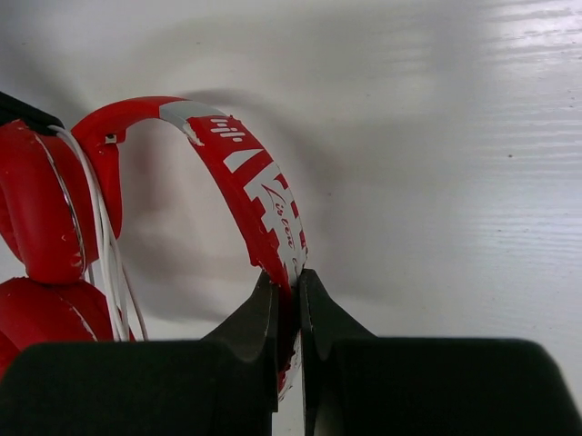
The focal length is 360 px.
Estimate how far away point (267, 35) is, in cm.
17.4
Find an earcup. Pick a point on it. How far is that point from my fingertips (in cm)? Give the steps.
Where the fingertips would meet: pixel (290, 274), depth ≈ 14.9 cm
Earcup: pixel (45, 222), depth ≈ 17.0 cm
Ahead = object depth - fingertip depth = 17.0 - 14.9 = 2.1 cm
Right of the fingertips ≈ -11.8 cm
Down from the fingertips ≈ -2.2 cm
Distance = √(ahead² + right² + down²) = √(2.1² + (-11.8)² + (-2.2)²) = 12.2 cm
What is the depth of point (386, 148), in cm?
17.6
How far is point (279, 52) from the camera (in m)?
0.176
